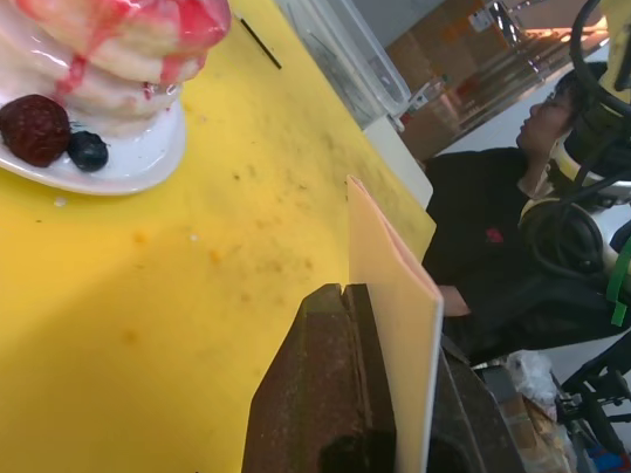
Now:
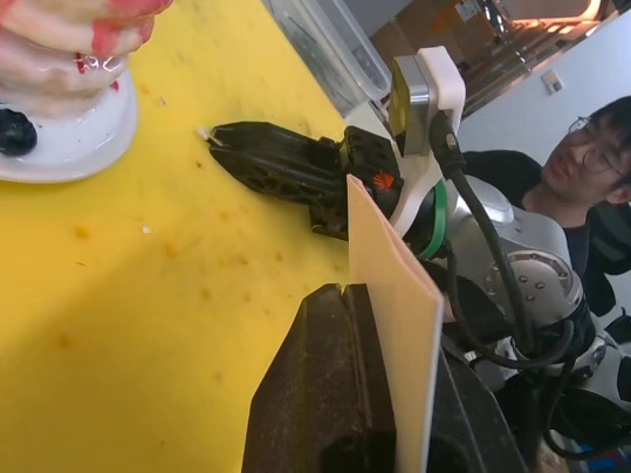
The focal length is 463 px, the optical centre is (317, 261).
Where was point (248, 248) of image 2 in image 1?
[281, 255]
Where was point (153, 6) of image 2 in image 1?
[213, 40]
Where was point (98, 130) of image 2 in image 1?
[155, 147]
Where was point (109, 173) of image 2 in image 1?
[161, 186]
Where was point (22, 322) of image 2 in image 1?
[98, 318]
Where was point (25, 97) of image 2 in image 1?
[99, 120]
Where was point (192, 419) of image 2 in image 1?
[238, 409]
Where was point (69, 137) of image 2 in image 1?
[131, 154]
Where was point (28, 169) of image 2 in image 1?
[99, 183]
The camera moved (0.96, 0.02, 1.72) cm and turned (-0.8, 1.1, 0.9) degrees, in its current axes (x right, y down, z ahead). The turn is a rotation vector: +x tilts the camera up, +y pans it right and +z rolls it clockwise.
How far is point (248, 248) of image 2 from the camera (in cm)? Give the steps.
In image 1: (281, 255)
Lens distortion: small
Without the rotation = (281, 255) rotated by (0.8, -1.1, -0.9) degrees = (272, 249)
Parallax in x = 272 - 248 = 24 px
Pixels from centre = 272 - 317 = -45 px
Depth = (focal length * move right - pixels from centre * move ahead) / parallax = (463 * 0.96 - (-45) * 1.72) / 24 = (444.48 - (-77.4)) / 24 = 521.88 / 24 = 21.7 cm
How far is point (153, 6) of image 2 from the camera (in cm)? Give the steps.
In image 1: (213, 40)
Lens distortion: small
Without the rotation = (213, 40) rotated by (0.8, -1.1, -0.9) degrees = (199, 33)
Parallax in x = 199 - 153 = 46 px
Pixels from centre = 199 - 317 = -118 px
Depth = (focal length * move right - pixels from centre * move ahead) / parallax = (463 * 0.96 - (-118) * 1.72) / 46 = (444.48 - (-202.96)) / 46 = 647.44 / 46 = 14.1 cm
